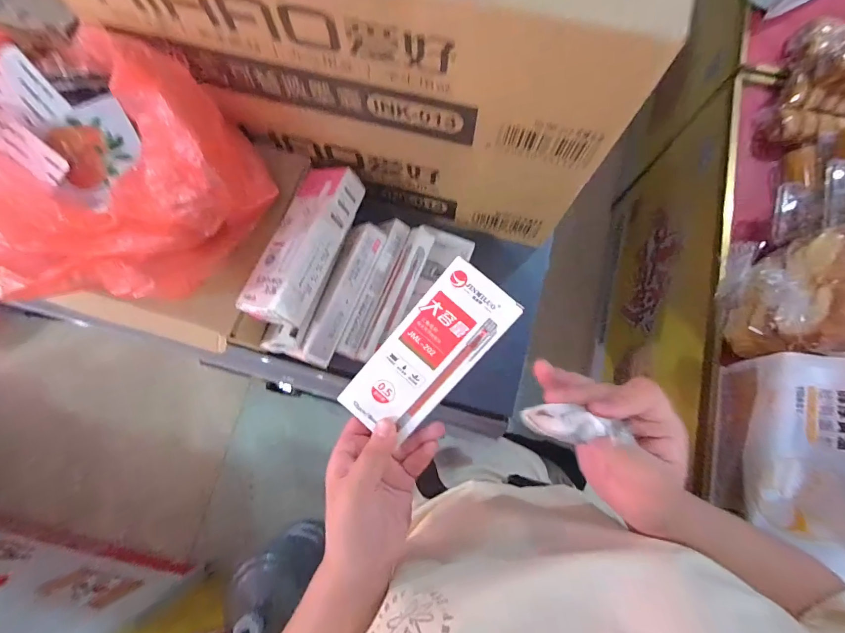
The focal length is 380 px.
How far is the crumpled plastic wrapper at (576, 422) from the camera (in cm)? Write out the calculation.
Edges: (523, 424), (625, 425)
True size ≈ 6.1 cm
Size in pixels = sqrt((625 - 523)^2 + (425 - 424)^2) = 102 px
Depth = focal length * true size / size in pixels = 380 * 6.1 / 102 = 22.7 cm
